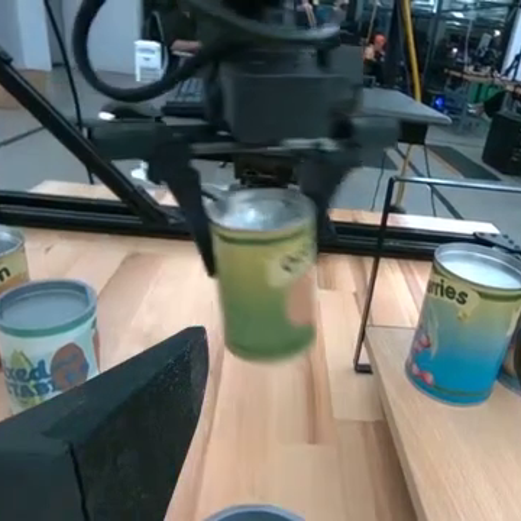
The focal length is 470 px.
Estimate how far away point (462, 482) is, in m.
0.279
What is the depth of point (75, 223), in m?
0.599
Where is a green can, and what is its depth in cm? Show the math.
Pixel: (278, 240)
Edge pixels: (219, 280), (314, 267)
Apparent size = √((314 - 219)² + (280 - 267)²) = 96 px
True size ≈ 5.4 cm
Depth = focal length × true size / apparent size = 470 × 5.4 / 96 = 26.4 cm
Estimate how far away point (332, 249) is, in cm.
64.1
